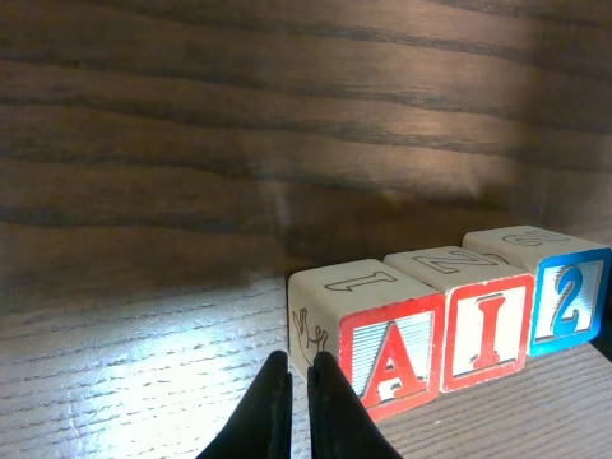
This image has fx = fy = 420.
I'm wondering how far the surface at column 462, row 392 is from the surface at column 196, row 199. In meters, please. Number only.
0.121
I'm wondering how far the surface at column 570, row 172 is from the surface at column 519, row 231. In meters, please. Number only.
0.036
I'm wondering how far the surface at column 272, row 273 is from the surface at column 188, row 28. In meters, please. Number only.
0.065
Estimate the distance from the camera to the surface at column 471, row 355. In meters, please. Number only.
0.108
